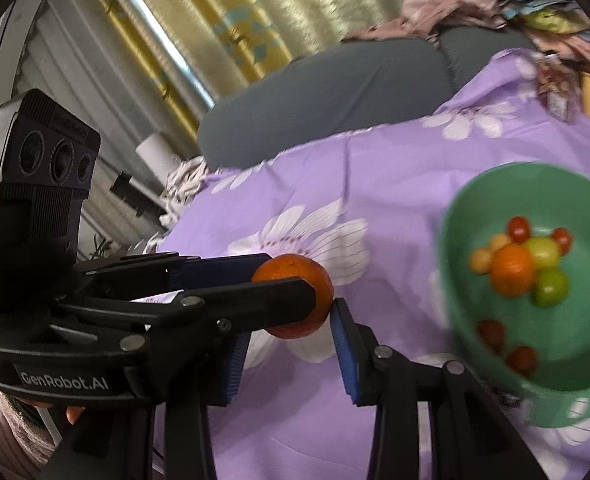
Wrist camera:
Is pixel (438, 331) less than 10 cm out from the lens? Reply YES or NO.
NO
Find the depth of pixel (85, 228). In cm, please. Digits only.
176.1
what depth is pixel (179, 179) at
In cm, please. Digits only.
76.3
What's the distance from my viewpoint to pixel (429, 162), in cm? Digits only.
31.4
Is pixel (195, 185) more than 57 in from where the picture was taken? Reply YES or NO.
NO
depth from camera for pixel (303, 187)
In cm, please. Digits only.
42.8
